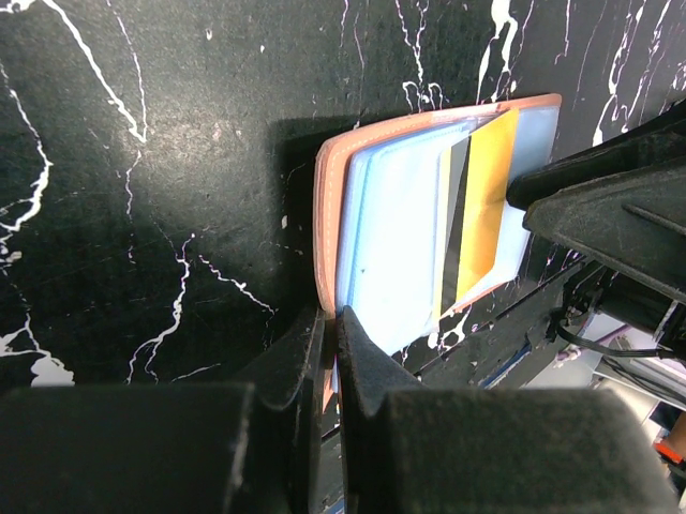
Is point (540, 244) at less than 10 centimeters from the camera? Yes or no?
no

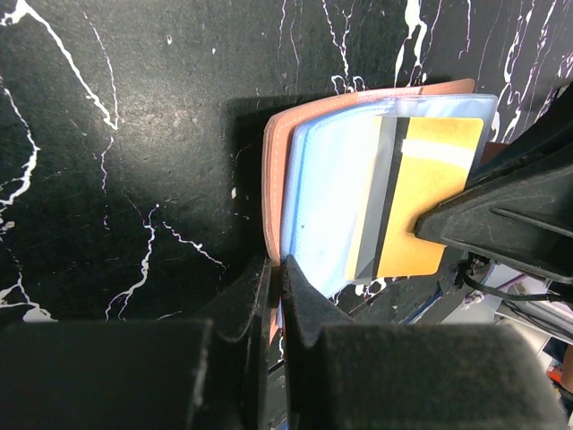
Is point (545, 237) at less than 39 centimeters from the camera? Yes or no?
yes

